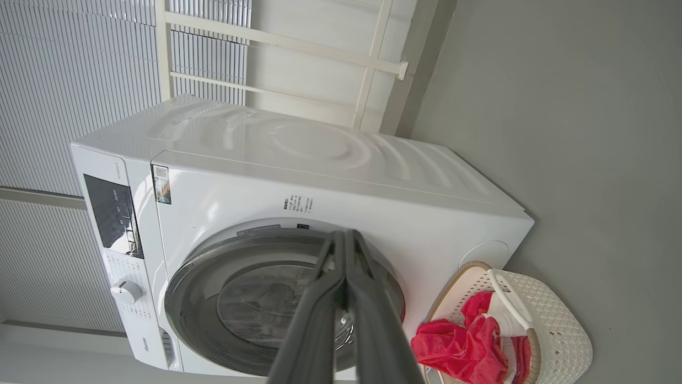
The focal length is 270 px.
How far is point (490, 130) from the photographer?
2.196ft

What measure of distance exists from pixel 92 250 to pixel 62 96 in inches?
31.69

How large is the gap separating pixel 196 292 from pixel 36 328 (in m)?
2.165

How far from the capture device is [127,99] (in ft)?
3.631

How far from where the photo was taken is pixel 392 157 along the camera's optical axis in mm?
626

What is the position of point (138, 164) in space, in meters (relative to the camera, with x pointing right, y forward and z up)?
(-0.300, 0.391, 0.040)

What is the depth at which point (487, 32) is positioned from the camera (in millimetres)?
721

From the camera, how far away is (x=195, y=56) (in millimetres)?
1049

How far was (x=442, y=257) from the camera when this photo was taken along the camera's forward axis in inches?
20.39

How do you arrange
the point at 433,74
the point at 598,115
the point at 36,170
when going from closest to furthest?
the point at 598,115, the point at 433,74, the point at 36,170

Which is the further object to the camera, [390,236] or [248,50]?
[248,50]

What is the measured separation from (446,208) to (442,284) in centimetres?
18.7

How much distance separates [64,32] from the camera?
3.188ft

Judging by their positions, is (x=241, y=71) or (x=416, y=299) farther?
(x=241, y=71)

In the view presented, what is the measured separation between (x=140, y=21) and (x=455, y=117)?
1202 millimetres

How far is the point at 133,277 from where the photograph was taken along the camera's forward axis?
50.2cm

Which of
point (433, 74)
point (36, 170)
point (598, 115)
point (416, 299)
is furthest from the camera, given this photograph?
point (36, 170)

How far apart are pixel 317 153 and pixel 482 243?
14.17 inches

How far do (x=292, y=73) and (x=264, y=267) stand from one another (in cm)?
90.4

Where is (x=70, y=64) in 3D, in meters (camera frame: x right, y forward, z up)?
(-1.086, 1.023, 0.515)

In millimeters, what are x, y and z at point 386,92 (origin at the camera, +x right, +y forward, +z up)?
(197, 1180, 428)

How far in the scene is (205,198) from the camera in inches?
16.52
